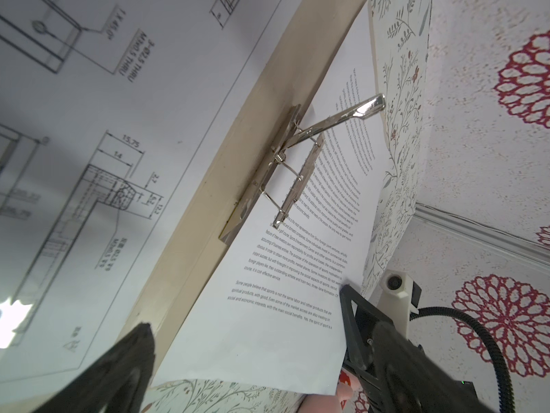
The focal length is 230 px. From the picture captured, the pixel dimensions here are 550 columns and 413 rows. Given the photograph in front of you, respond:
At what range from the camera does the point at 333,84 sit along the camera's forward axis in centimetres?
18.2

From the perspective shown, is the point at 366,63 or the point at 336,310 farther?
the point at 336,310

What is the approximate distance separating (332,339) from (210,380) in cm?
13.8

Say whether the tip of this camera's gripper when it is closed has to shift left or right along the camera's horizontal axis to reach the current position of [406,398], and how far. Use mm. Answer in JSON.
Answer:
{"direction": "right", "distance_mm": 48}

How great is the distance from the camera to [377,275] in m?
0.639

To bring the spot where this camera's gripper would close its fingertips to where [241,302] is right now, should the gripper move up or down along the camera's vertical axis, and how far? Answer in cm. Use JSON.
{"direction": "down", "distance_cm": 2.5}

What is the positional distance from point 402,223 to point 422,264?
0.550ft

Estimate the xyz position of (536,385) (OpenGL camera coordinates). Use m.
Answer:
(0.566, -0.361, -0.528)

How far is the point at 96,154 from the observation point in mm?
89

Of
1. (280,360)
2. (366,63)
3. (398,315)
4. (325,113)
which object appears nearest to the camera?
(325,113)

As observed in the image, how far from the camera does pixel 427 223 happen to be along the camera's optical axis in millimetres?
739

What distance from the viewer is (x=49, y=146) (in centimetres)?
7.8

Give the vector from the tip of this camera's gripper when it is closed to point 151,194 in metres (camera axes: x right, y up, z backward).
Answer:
(-0.055, 0.056, -0.015)

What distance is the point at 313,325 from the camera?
25.8cm

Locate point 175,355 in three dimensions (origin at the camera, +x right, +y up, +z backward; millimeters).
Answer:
(-71, -99, -161)

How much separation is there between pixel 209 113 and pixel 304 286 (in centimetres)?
19.2

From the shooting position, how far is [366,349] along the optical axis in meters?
0.256

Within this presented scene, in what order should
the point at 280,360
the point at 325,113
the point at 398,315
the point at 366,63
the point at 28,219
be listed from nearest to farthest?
the point at 28,219 → the point at 325,113 → the point at 366,63 → the point at 280,360 → the point at 398,315

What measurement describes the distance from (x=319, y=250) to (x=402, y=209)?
1.342 feet

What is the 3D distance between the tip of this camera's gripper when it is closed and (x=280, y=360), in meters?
0.187

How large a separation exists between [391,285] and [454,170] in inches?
15.03

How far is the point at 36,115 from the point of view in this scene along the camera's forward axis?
0.073 metres

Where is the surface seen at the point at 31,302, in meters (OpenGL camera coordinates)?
(-0.099, -0.036, -0.089)

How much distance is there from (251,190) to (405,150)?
36.1cm

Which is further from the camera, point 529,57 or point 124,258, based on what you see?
point 529,57

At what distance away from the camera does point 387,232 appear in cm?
53.9
